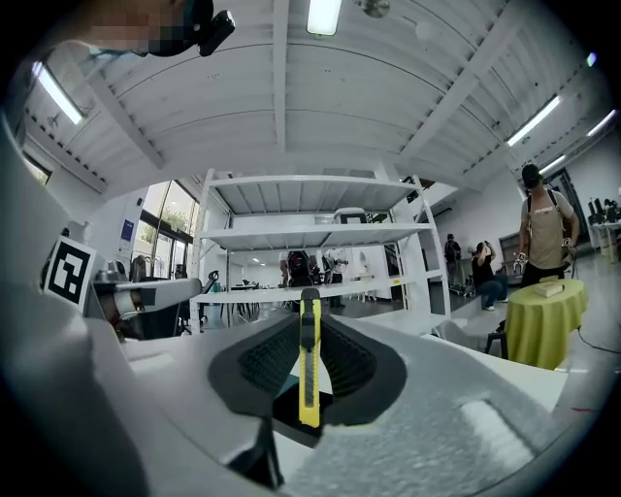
(1) When you look at this picture and think about how far things are from the camera, which would you say is nearer, point 427,246 or point 259,192?
A: point 259,192
B: point 427,246
Solution: A
(2) Give the depth of point 303,206 relative to the camera.
A: 0.99 m
B: 1.50 m
C: 2.26 m
D: 3.42 m
Solution: B
(3) What's the range from the camera to point 216,258?
A: 12.06 m
B: 6.17 m
Solution: B
(4) Depth-wise, point 330,114 or point 433,262: which comes first?
A: point 433,262
B: point 330,114
Solution: B
(5) What's the depth to point 396,168?
A: 8.97 m
B: 4.31 m
C: 2.07 m
Solution: C
(6) need distance point 433,262 to point 303,206
A: 4.95 m
B: 3.10 m
Solution: A
(7) Kindly provide the distance between point 427,246 and point 396,168.
A: 0.89 m
B: 3.65 m
C: 1.43 m
D: 2.28 m
Solution: B
